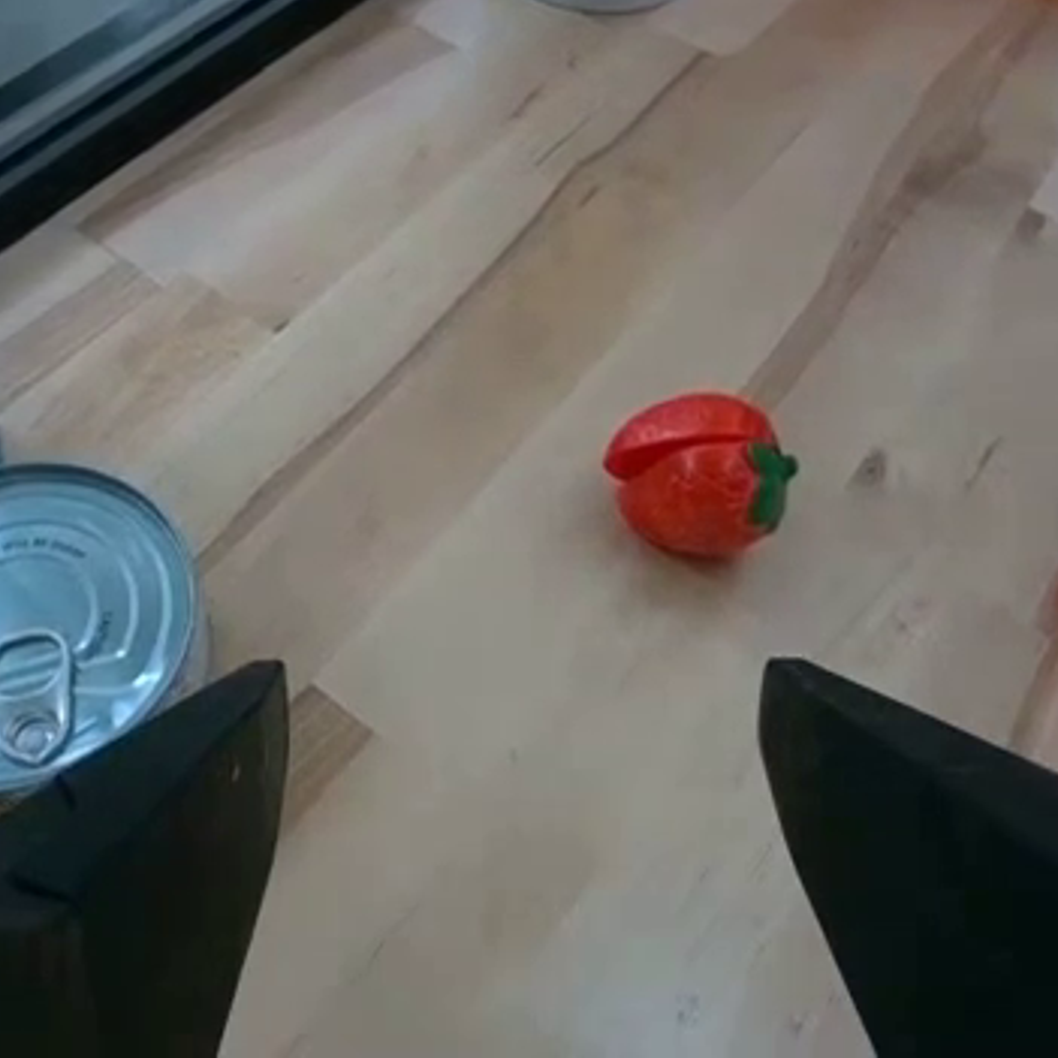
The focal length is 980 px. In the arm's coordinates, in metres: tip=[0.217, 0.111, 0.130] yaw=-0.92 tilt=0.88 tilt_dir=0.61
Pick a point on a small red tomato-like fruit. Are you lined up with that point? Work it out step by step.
Small red tomato-like fruit: pixel (706, 414)
Where the gripper would land, going straight down: (459, 911)
Gap right in the picture ≈ 0.067 m
Gap up in the picture ≈ 0.123 m
Picture right, in the arm's axes = (cos(yaw), sin(yaw)) = (cos(-0.92), sin(-0.92)) = (0.606, -0.796)
Picture up, in the arm's axes = (-sin(yaw), cos(yaw)) = (0.796, 0.606)
Move = gap right · picture right + gap up · picture up = 0.067 · (0.606, -0.796) + 0.123 · (0.796, 0.606) = (0.139, 0.021) m
New position = tip + move = (0.217, 0.111) + (0.139, 0.021) = (0.356, 0.132) m
Length of the move = √(0.139² + 0.021²) = 0.141 m
Lined up (within 0.02 m)? 0.141 ≥ 0.02, so no
